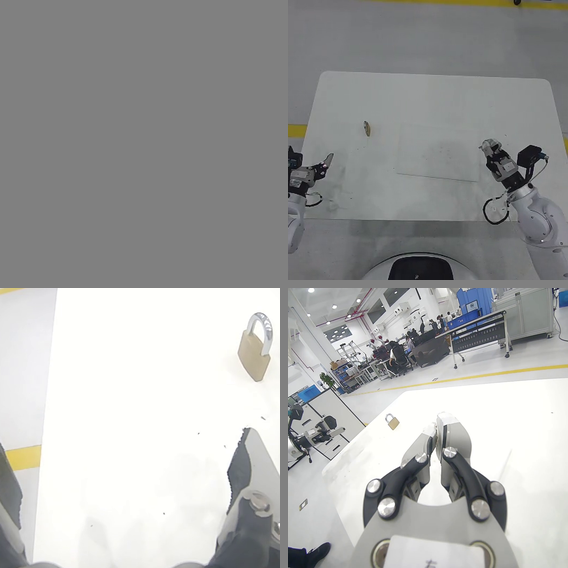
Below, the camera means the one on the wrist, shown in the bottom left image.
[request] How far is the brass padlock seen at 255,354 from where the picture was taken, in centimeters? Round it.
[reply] 26
